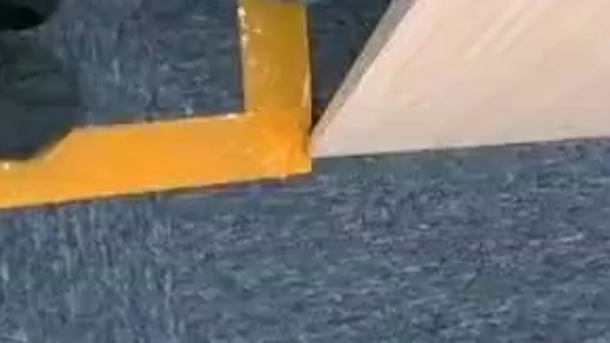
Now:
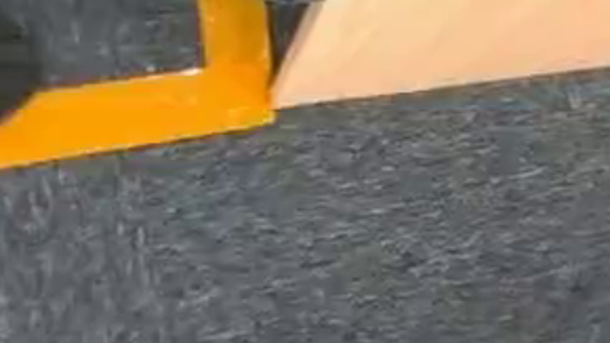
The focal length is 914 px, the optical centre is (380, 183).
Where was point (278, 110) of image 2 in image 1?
[316, 160]
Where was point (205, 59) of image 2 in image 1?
[244, 105]
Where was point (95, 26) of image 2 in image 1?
[136, 65]
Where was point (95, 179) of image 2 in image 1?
[126, 221]
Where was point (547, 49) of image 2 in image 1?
[596, 115]
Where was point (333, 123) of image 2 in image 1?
[371, 176]
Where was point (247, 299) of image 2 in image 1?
out of view
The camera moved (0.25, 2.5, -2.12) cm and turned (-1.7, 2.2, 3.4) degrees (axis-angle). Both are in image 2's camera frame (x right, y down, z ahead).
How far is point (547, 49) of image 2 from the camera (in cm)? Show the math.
In image 1: (596, 115)
Lens distortion: small
Corrected for the turn = (596, 115) rotated by (1.7, -2.2, -3.4) degrees = (555, 77)
Parallax in y = 77 − 49 = 28 px
Pixels from centre = 77 − 183 = -106 px
Depth = (focal length × move down − pixels from centre × move ahead) ÷ parallax = (914 × 2.5 − (-106) × (-2.12)) ÷ 28 = (2285 − 224.72) ÷ 28 = 2060.28 ÷ 28 = 73.6 cm
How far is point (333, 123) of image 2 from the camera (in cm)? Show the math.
In image 1: (371, 176)
Lens distortion: small
Corrected for the turn = (371, 176) rotated by (1.7, -2.2, -3.4) degrees = (335, 150)
Parallax in y = 150 − 123 = 27 px
Pixels from centre = 150 − 183 = -33 px
Depth = (focal length × move down − pixels from centre × move ahead) ÷ parallax = (914 × 2.5 − (-33) × (-2.12)) ÷ 27 = (2285 − 69.96) ÷ 27 = 2215.04 ÷ 27 = 82.0 cm
